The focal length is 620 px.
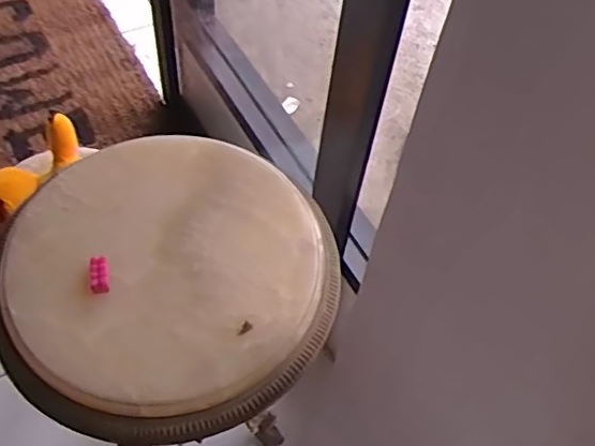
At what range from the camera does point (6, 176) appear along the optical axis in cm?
100.5

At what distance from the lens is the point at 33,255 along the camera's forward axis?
754 mm

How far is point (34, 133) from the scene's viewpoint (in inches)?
66.34

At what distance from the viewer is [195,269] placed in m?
0.76

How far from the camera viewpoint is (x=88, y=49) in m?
1.89

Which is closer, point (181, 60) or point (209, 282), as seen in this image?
point (209, 282)

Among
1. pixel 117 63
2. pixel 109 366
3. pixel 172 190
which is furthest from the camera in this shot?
pixel 117 63

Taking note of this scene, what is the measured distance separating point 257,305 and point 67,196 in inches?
11.67

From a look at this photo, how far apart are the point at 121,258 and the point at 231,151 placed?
20.4 centimetres

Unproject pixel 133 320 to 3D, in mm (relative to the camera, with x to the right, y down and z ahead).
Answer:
(-193, 114, 731)

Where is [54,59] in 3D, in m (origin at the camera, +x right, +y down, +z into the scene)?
(-0.767, -0.515, 1.956)

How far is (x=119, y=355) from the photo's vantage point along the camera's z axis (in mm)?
720

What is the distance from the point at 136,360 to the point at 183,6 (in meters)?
1.18

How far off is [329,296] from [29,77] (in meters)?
1.51

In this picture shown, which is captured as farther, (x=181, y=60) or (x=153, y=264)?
(x=181, y=60)

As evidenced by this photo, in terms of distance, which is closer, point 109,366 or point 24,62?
point 109,366

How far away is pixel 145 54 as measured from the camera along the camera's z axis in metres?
2.06

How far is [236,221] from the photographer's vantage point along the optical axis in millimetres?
796

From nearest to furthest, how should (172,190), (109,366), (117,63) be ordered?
(109,366) → (172,190) → (117,63)

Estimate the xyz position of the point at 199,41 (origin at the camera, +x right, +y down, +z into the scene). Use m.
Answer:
(-0.266, -0.495, 1.690)

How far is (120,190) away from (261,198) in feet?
0.62

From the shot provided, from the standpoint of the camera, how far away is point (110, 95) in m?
1.80

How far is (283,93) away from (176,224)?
4.232 feet
